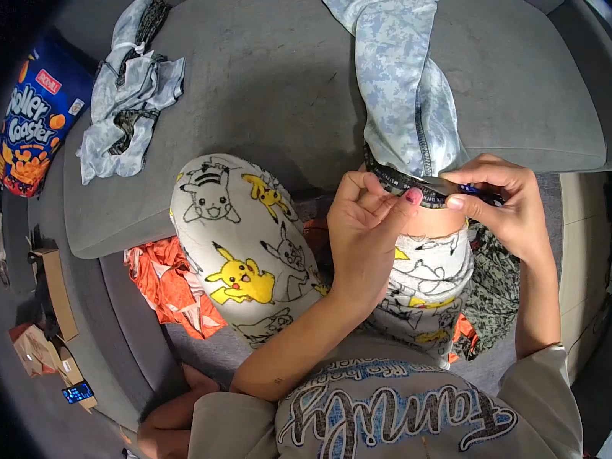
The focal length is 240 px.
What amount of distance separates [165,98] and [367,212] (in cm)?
33.4

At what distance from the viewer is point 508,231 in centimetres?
13.7

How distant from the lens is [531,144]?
22.3cm

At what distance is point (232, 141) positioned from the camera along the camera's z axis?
0.278m

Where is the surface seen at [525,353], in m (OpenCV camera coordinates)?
(0.291, 0.165, 0.176)

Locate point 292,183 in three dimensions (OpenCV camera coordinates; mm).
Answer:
(-19, -60, 306)

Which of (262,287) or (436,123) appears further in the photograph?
(262,287)

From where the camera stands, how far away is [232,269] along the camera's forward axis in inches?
8.87

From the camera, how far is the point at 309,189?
313mm

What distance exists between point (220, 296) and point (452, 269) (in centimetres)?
26.1

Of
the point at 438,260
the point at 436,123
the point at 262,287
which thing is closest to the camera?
the point at 436,123

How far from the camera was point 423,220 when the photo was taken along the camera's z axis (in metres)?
0.208

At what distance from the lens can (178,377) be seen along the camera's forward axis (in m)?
0.746

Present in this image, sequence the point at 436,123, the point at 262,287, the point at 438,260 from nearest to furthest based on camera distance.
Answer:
the point at 436,123 → the point at 438,260 → the point at 262,287

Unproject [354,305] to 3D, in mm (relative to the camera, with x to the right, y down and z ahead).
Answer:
(37, 60, 175)

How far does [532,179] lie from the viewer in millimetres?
118

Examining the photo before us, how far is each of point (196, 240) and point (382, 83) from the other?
10.20 inches

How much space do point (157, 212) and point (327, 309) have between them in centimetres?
29.8

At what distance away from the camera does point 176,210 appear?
0.205m

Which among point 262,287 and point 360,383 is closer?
point 360,383

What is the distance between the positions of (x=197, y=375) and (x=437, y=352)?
896 mm

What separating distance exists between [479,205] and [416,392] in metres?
0.186
